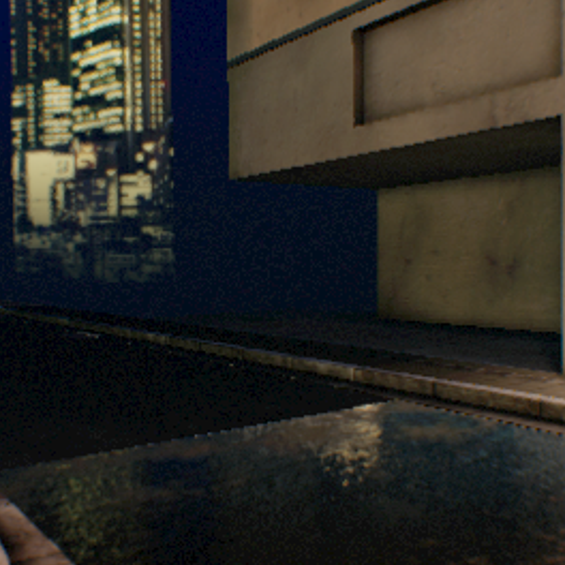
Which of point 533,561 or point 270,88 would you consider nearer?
point 533,561

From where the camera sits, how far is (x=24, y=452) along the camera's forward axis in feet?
19.9

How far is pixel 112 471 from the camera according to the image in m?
5.51

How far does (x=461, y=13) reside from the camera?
10375 millimetres

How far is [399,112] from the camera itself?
1138 centimetres

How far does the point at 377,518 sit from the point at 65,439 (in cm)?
337

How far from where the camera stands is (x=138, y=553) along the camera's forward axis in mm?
3963

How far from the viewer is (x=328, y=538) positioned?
13.8 ft

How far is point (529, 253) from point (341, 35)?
5.92m

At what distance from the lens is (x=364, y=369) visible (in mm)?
9451

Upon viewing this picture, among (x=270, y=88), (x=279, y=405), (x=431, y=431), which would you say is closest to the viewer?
(x=431, y=431)

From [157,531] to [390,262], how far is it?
13.6 metres

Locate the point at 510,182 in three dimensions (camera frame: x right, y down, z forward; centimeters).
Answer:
(468, -207, 1462)

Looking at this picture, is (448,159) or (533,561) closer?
(533,561)

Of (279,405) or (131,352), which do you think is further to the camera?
(131,352)

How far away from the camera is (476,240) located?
1533 cm

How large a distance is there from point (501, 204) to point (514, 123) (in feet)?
18.4

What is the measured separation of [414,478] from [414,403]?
286 cm

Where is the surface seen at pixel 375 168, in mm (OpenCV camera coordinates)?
(1756, -2226, 13465)

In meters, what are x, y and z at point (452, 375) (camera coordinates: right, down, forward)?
(2.13, 1.19, 8.91)

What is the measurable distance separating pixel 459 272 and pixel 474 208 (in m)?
1.47

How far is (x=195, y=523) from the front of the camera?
443 centimetres

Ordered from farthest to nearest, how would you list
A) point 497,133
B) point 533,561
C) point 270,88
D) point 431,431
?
1. point 270,88
2. point 497,133
3. point 431,431
4. point 533,561
